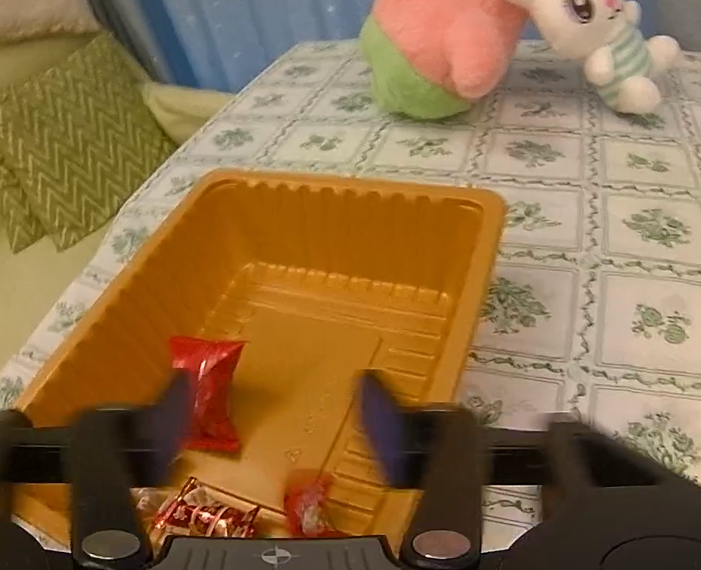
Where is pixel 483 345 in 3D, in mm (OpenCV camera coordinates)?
(80, 37, 331)

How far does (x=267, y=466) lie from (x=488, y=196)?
0.199 meters

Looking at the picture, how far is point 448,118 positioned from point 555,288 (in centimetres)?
24.0

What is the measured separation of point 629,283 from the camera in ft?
1.111

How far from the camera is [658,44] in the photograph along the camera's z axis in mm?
466

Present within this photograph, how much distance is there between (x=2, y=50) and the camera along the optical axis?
3.368ft

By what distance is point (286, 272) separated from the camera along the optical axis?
40.3 cm

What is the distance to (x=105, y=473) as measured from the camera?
7.1cm

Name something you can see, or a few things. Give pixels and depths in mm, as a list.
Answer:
- white plush rabbit (590,20): 429 mm
- red-and-silver candy (206,514): 258 mm
- red-wrapped candy (307,507): 245 mm
- tray (481,269): 287 mm
- pink plush star (451,35): 440 mm

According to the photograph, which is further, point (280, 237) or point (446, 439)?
point (280, 237)

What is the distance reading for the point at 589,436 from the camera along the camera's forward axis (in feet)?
0.277

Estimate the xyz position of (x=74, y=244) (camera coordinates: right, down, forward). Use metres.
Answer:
(-0.575, -0.080, 1.082)

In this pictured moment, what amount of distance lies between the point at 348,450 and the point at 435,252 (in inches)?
5.31

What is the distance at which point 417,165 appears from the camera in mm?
475

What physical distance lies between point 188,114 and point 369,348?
987mm

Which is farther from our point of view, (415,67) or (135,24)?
(135,24)

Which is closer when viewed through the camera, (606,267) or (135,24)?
(606,267)

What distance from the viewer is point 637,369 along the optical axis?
29.4 cm
